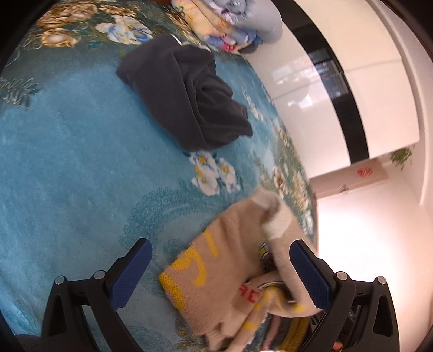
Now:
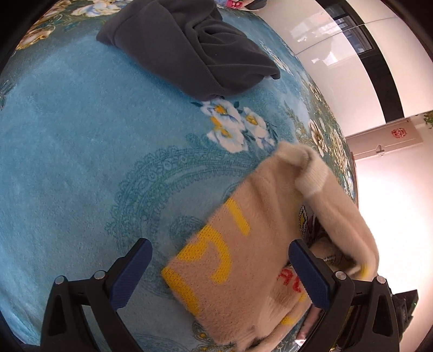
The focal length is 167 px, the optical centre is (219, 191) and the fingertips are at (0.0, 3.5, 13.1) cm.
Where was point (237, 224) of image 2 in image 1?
[210, 248]
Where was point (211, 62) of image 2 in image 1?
[203, 122]
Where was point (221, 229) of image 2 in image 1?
[200, 250]
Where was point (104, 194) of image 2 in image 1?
[120, 216]
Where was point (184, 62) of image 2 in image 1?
[183, 120]
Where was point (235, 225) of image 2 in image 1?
[209, 248]
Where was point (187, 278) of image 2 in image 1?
[177, 281]
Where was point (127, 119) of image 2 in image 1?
[138, 160]
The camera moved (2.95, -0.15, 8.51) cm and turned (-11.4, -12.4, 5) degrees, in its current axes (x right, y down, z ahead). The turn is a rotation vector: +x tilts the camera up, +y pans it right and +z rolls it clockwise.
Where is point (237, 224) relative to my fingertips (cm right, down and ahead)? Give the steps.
In image 1: (210, 248)
Lens distortion: too large to triangulate
Depth by eye ≈ 20.5 cm
Right of the camera ≈ 2.3 cm
Down from the camera ≈ 4.2 cm
Offset = (right, down, depth) − fingertips = (2.3, 4.2, 20.5) − (0.0, 3.5, 13.1) = (2.3, 0.7, 7.4) cm
Between the fingers? no
